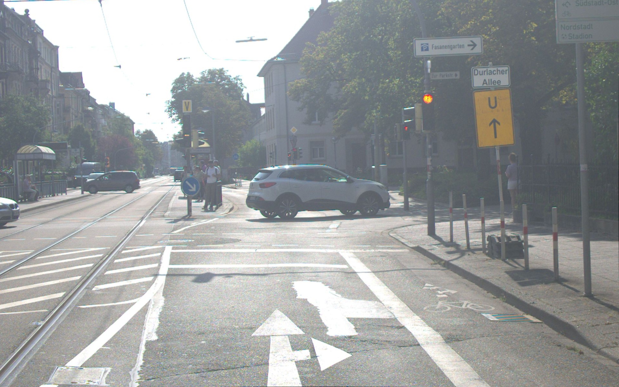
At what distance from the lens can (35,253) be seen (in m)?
20.9

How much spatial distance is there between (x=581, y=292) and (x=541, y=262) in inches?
153

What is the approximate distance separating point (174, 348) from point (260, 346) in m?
0.75

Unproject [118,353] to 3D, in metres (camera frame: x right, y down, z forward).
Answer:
(-1.60, 1.38, 9.37)

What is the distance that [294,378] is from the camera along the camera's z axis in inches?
327

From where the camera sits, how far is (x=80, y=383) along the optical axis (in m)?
8.04

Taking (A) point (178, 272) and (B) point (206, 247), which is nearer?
(A) point (178, 272)

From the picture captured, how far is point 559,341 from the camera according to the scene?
1038 centimetres

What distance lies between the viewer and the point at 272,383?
26.7ft

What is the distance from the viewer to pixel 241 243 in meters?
22.4

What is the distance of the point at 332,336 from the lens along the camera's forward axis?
10.1 m

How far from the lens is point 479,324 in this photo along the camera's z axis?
11.1 m

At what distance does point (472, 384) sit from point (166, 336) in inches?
134

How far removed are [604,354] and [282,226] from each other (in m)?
19.3

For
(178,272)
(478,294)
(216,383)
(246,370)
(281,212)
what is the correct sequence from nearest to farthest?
(216,383), (246,370), (478,294), (178,272), (281,212)

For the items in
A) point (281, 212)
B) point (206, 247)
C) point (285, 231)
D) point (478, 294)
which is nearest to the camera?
point (478, 294)

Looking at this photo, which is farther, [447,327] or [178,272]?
[178,272]

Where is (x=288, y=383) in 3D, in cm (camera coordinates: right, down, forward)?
(-14, 141, 809)

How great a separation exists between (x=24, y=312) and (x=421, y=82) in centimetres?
3209

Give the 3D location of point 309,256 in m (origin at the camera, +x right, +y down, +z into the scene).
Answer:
(0.03, 1.16, 19.12)

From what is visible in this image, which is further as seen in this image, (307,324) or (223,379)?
(307,324)

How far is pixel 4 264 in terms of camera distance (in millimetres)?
18470

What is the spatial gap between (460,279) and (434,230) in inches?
406
